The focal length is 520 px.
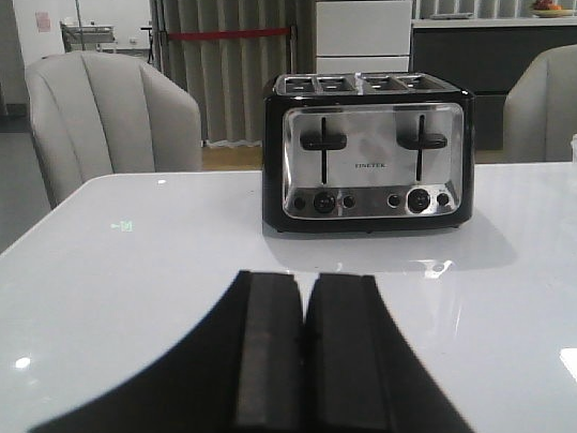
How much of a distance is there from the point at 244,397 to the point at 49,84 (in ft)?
5.080

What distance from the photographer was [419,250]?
0.611 m

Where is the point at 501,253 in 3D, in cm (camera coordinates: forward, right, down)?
(59.8, 24.4, 4.2)

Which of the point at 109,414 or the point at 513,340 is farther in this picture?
the point at 513,340

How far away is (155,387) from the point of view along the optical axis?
0.074 m

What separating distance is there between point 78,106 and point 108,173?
0.208 metres

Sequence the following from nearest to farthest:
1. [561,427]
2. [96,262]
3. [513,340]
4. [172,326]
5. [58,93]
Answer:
[561,427] < [513,340] < [172,326] < [96,262] < [58,93]

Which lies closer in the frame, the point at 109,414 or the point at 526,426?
the point at 109,414

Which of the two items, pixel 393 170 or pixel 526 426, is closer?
pixel 526 426

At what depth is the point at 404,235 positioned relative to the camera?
65.4 centimetres

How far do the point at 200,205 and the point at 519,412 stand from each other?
0.522 metres

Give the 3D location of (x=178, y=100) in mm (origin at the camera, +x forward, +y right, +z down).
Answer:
(1603, -336, -355)

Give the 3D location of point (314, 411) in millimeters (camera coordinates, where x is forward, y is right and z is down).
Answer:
(75, 4, 27)

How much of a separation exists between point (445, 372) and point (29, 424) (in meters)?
0.300

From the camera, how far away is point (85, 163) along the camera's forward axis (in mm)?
1512

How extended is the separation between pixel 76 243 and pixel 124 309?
19.0cm

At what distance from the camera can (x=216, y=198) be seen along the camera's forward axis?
0.802 m

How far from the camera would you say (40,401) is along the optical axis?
39.6 centimetres

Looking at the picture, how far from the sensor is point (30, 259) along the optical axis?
2.036 feet

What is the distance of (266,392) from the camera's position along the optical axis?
0.260 feet

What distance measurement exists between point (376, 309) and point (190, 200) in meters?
0.714

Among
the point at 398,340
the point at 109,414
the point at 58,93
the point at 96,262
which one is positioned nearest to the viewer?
the point at 109,414

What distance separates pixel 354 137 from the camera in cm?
61.0
